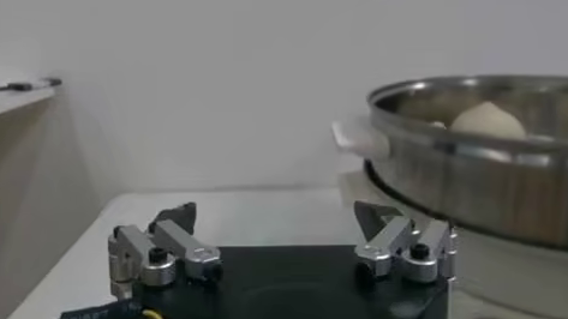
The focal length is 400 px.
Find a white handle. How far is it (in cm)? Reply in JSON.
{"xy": [360, 140], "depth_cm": 35.4}
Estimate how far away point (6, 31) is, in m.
0.690
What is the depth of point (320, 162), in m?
0.712
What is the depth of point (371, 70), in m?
0.676
